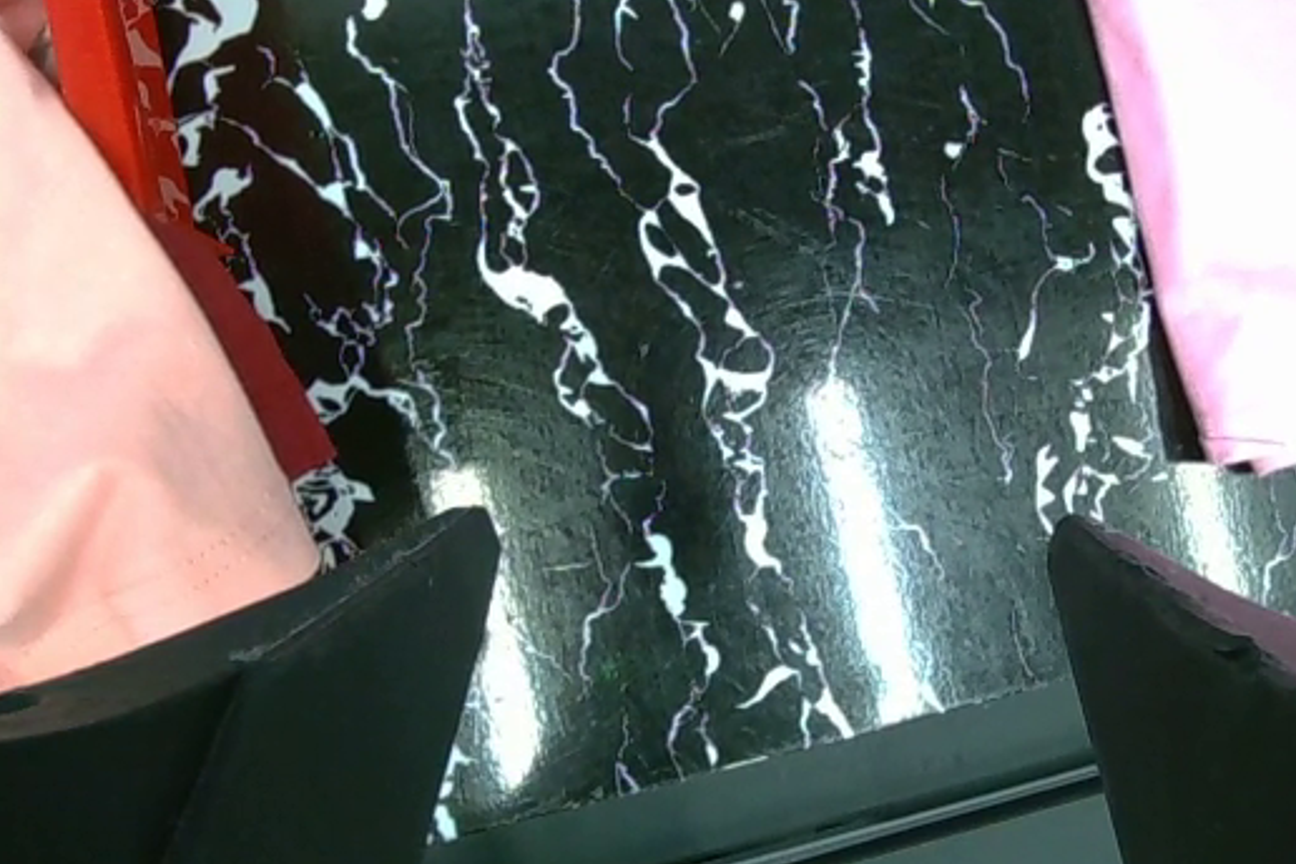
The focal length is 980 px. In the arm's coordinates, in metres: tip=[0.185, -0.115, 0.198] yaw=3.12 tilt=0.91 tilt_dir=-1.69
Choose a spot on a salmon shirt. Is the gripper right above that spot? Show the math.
Salmon shirt: pixel (81, 410)
Going straight down, the gripper lands at: (702, 495)
Offset right in the picture: about -0.149 m
Offset up in the picture: about 0.021 m
Picture right, in the arm's axes = (cos(yaw), sin(yaw)) = (cos(3.12), sin(3.12)) = (-1.000, 0.022)
Picture up, in the arm's axes = (-sin(yaw), cos(yaw)) = (-0.022, -1.000)
Move = offset right * picture right + offset up * picture up = -0.149 * (-1.000, 0.022) + 0.021 * (-0.022, -1.000) = (0.149, -0.024) m
Target = tip + move = (0.185, -0.115) + (0.149, -0.024) = (0.334, -0.139) m
Length of the move = sqrt(0.149^2 + (-0.024)^2) = 0.151 m
Lined up (within 0.02 m)? 0.151 >= 0.02, so no
